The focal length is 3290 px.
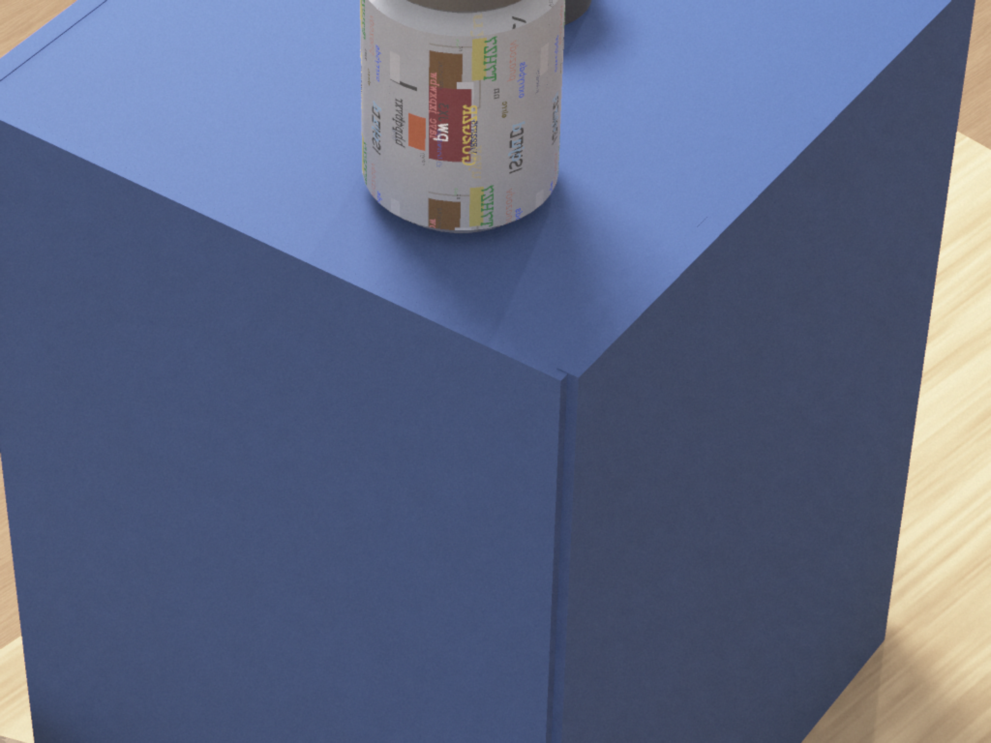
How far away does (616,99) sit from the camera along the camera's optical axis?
104.1cm

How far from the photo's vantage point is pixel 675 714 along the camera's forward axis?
1.133 meters

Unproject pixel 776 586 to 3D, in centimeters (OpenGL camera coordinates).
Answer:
(10.0, -7.7, -117.1)

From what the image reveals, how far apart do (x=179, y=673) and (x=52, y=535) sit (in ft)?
0.215

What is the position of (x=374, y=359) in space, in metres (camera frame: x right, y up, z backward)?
(-0.036, 0.004, -0.987)

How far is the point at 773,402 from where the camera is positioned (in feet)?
3.582

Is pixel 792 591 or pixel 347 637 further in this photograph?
pixel 792 591

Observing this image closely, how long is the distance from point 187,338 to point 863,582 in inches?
13.33

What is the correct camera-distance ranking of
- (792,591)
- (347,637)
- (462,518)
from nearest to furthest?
1. (462,518)
2. (347,637)
3. (792,591)

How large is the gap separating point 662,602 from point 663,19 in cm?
19.0

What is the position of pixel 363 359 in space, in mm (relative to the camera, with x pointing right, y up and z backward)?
(-40, 4, -990)

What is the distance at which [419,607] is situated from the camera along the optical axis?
1046 mm

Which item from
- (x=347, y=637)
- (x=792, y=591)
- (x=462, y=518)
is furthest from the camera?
(x=792, y=591)

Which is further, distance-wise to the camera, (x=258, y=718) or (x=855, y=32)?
(x=258, y=718)

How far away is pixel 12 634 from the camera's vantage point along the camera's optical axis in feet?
8.470

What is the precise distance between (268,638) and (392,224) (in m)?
0.182

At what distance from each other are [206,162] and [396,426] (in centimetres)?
10.1

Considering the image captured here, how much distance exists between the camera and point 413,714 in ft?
3.551

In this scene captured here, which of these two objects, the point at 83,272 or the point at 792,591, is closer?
the point at 83,272

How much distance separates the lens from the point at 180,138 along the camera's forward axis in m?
1.022

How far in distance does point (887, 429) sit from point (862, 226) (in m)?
0.133

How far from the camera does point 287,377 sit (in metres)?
1.017

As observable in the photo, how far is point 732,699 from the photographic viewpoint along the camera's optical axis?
1180mm
